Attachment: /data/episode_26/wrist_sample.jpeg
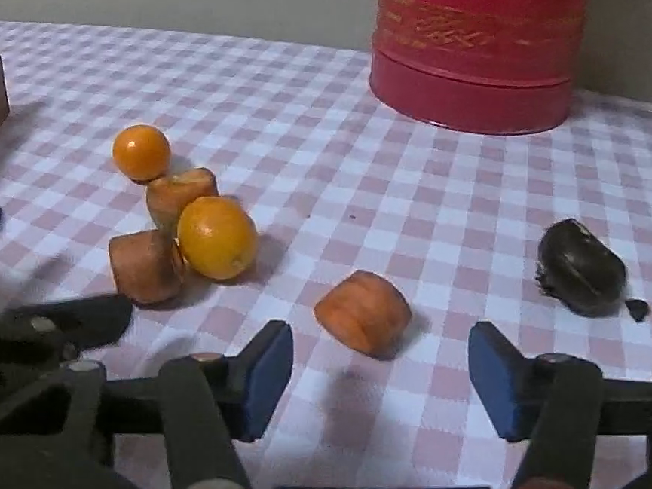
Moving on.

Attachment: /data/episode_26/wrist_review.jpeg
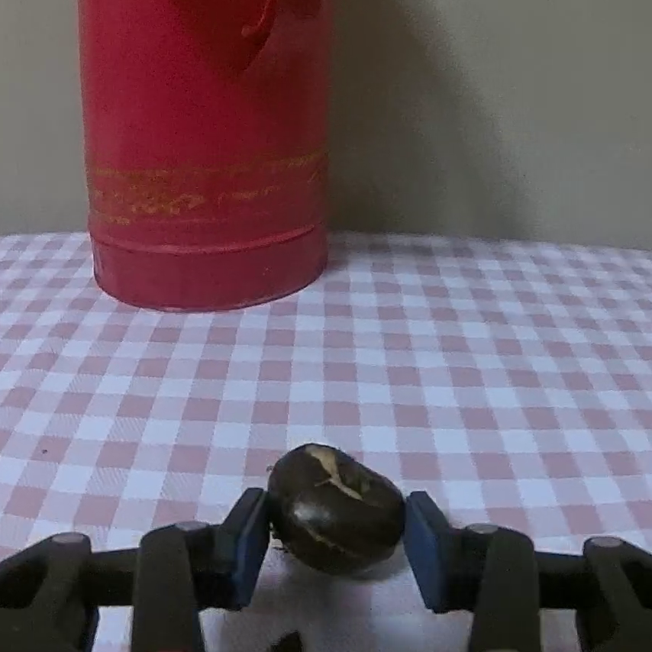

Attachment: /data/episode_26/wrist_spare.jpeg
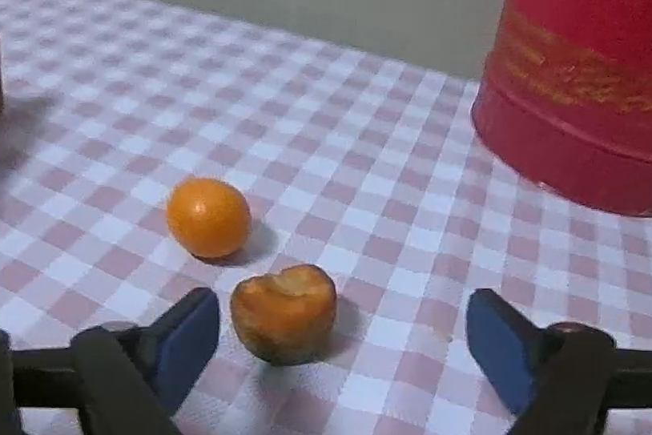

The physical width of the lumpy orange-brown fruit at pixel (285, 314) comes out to 3.5 cm.
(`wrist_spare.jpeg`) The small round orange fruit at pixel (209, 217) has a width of 3.4 cm.
